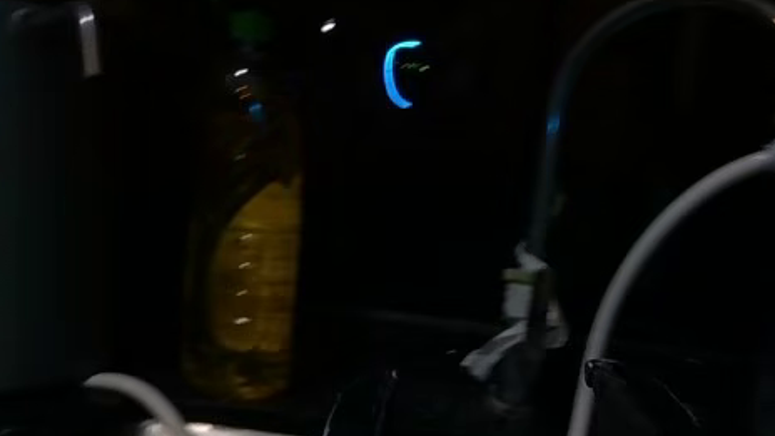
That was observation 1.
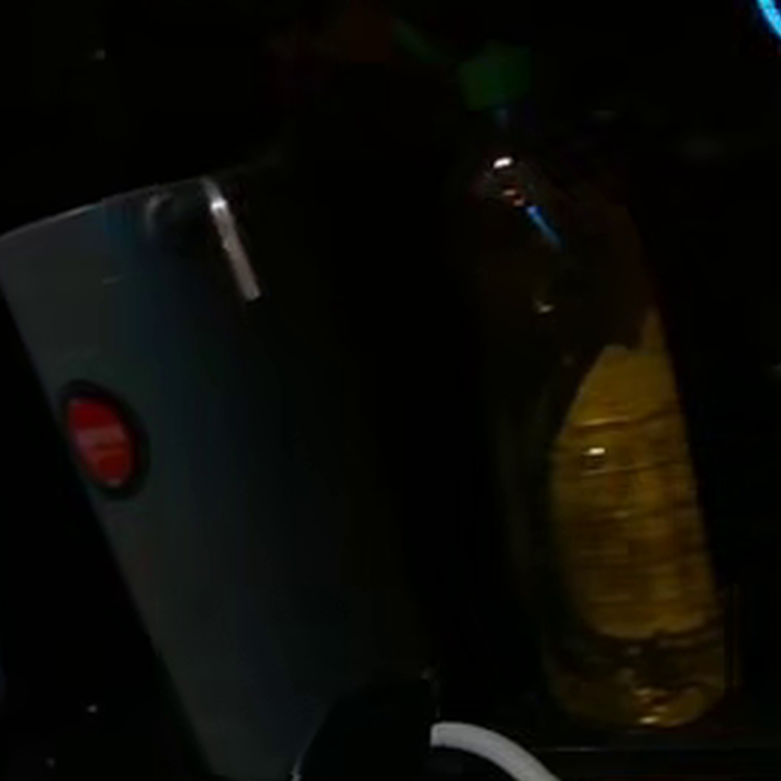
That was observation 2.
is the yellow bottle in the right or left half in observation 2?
right
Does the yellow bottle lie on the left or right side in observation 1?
left
